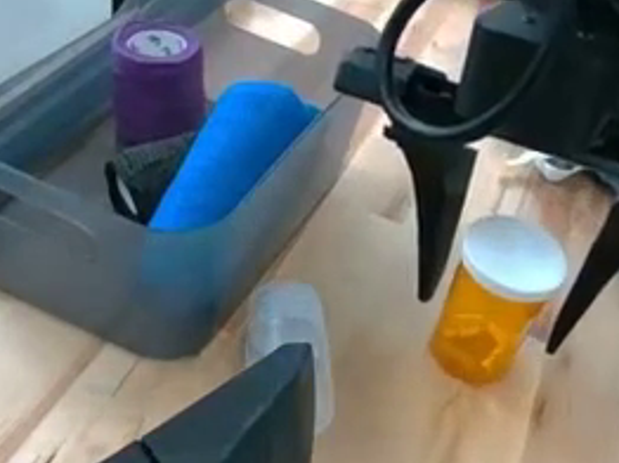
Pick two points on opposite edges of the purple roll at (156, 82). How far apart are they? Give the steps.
True span ≈ 4.2 cm
Edge pixels: (114, 82), (202, 82)
Span in the image = 202 − 114 = 88 px
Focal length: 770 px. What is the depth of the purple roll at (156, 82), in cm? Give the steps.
Depth = focal length × true span / span in the image = 770 × 4.2 / 88 = 36.8 cm
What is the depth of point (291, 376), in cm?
9.3
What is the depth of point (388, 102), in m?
0.280
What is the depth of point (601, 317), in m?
0.401
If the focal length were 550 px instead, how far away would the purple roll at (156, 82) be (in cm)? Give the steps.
Depth = focal length × true span / span in the image = 550 × 4.2 / 88 = 26.2 cm
